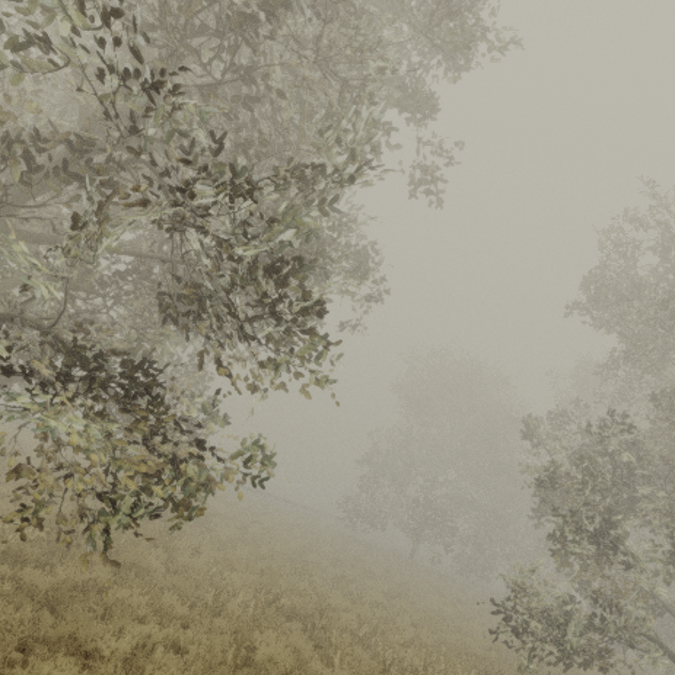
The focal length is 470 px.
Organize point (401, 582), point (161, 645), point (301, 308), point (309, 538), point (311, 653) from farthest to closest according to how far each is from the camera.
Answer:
point (309, 538), point (401, 582), point (311, 653), point (161, 645), point (301, 308)

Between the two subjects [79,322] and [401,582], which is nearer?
[79,322]

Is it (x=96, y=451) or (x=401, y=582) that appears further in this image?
(x=401, y=582)

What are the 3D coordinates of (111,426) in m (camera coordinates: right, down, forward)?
(-3.06, 1.24, 6.41)

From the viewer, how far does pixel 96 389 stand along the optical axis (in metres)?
6.21

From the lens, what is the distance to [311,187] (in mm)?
5776

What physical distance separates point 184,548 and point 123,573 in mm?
3990

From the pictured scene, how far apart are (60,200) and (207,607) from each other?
31.3 feet

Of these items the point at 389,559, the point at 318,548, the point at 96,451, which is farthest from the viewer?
the point at 389,559

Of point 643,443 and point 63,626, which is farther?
point 643,443

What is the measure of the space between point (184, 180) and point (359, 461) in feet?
109

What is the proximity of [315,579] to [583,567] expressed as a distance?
7298mm

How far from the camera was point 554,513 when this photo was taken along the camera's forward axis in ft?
32.1

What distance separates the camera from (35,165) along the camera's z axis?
18.6ft

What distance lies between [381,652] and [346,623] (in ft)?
6.55

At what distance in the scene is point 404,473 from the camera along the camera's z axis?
1349 inches

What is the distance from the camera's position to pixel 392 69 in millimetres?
6757

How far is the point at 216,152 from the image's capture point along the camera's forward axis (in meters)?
4.53

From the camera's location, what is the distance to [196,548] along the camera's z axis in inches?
517

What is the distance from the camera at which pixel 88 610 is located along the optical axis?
6974 millimetres

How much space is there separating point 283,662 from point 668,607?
11.0 m
